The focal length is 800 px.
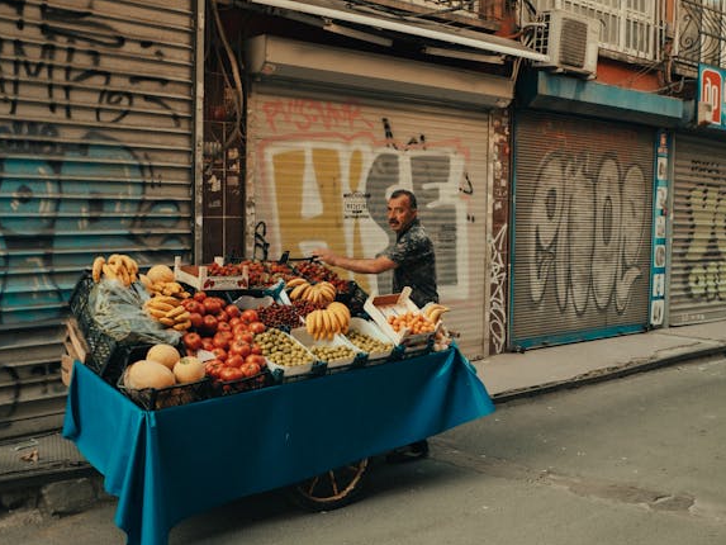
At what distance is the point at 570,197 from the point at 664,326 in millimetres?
3495

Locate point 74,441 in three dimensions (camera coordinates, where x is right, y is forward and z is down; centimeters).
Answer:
(-201, 559, 118)

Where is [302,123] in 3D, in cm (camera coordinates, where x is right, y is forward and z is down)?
(-67, 884, -164)

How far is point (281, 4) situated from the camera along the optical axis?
7.63 m

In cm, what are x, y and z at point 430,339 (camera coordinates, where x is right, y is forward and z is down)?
(49, 590, 49)

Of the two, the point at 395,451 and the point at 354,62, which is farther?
the point at 354,62

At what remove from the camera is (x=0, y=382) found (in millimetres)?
6427

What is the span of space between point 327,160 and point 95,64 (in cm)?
294

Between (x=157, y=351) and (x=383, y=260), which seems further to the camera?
(x=383, y=260)

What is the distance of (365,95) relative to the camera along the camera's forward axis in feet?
31.0

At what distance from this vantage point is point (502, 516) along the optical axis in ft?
17.3

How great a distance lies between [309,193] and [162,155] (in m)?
1.98

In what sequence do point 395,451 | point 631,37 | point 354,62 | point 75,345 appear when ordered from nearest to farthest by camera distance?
point 75,345 → point 395,451 → point 354,62 → point 631,37

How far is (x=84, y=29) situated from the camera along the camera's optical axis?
6879 millimetres

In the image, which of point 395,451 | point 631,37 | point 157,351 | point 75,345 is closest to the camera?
point 157,351

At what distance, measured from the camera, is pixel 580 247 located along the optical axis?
491 inches

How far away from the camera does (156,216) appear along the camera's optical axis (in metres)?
7.45

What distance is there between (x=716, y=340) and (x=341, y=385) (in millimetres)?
9297

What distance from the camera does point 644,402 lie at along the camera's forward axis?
348 inches

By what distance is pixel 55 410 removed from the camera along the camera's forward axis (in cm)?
676

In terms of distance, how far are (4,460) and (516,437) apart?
4.29 m

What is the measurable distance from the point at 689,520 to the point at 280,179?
5.30m

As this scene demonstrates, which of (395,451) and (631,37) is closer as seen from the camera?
(395,451)
